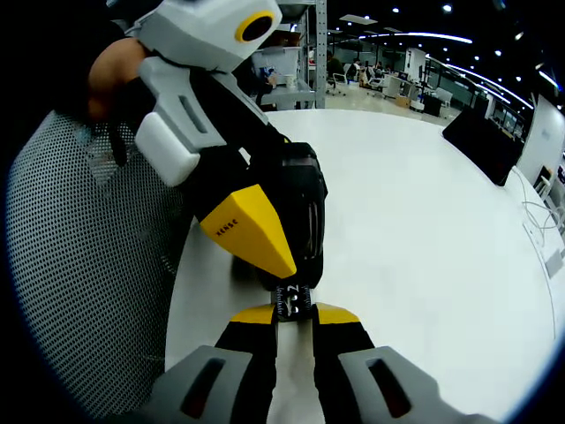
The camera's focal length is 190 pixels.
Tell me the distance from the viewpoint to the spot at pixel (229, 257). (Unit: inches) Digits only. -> 6.1
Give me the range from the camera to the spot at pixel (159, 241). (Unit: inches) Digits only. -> 6.0
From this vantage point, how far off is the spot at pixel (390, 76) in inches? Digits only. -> 124.0
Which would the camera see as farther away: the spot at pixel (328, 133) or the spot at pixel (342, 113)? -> spot at pixel (342, 113)
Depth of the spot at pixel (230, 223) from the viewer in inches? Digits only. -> 3.0
